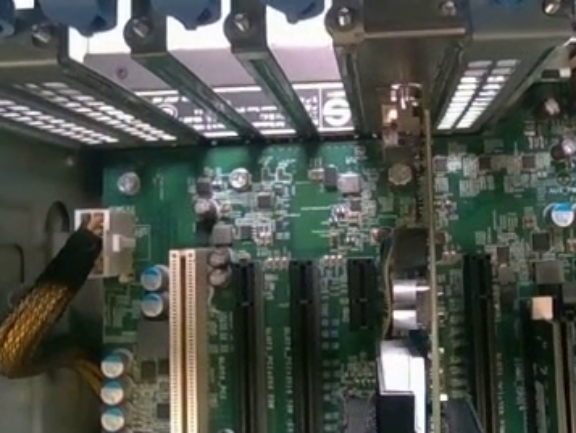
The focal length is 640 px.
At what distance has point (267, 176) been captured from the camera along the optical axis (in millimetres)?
234

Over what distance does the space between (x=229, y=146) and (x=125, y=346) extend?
0.081 metres

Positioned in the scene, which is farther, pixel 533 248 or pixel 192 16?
pixel 533 248

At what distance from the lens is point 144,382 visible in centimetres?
23.5

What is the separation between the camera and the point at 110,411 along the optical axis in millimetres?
232

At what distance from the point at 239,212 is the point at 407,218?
2.40 inches

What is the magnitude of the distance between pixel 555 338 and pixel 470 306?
30mm

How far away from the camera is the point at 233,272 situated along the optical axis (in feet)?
0.758

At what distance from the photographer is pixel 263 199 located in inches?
9.21

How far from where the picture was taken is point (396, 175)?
226mm

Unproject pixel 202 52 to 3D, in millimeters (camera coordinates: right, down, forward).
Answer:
(-18, -35, 135)

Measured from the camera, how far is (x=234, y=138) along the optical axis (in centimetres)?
22.8

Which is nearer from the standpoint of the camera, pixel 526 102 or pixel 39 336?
pixel 39 336

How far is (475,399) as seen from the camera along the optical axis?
219mm

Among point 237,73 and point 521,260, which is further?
point 521,260

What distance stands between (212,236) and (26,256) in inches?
2.39

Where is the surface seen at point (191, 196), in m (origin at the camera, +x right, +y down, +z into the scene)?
(-0.035, -0.008, 0.238)
